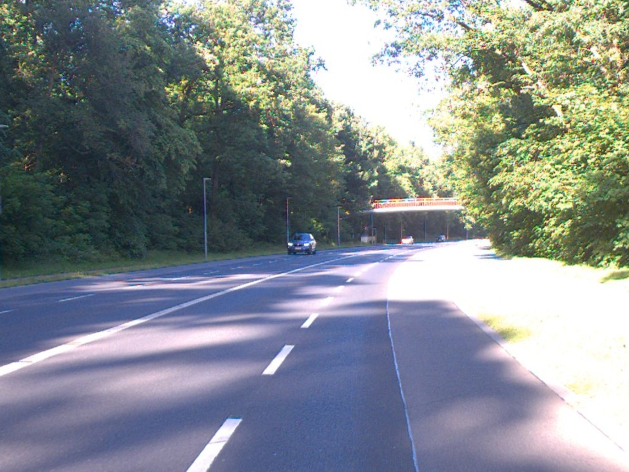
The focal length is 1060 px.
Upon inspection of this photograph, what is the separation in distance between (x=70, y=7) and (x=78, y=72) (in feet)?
32.6

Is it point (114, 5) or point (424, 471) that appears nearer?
point (424, 471)

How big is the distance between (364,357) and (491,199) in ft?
163

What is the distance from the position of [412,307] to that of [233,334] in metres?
7.78

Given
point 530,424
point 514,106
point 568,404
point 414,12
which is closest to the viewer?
point 530,424

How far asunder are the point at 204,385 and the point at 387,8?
108 ft

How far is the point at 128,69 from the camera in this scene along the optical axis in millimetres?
54280

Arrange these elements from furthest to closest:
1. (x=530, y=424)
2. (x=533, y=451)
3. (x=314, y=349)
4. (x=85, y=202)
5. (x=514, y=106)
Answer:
1. (x=85, y=202)
2. (x=514, y=106)
3. (x=314, y=349)
4. (x=530, y=424)
5. (x=533, y=451)

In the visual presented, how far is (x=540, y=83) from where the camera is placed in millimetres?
42867

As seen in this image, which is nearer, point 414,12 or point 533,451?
point 533,451

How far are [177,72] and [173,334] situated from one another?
5108 cm

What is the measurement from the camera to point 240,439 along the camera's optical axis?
815cm

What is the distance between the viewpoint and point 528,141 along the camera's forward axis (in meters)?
46.2

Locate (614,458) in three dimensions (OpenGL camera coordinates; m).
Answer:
(2.17, -1.54, -7.57)

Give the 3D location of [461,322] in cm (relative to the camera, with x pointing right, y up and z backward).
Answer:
(273, -152, -1956)

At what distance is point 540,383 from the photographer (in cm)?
1152

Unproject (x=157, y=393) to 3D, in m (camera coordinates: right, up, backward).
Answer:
(-1.56, -1.49, -10.73)

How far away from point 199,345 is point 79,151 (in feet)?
159

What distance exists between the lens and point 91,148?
2219 inches

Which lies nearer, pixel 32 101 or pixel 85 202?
pixel 32 101

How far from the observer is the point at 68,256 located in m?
52.5

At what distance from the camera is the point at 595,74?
38.2 meters

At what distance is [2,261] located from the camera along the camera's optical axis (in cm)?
4793
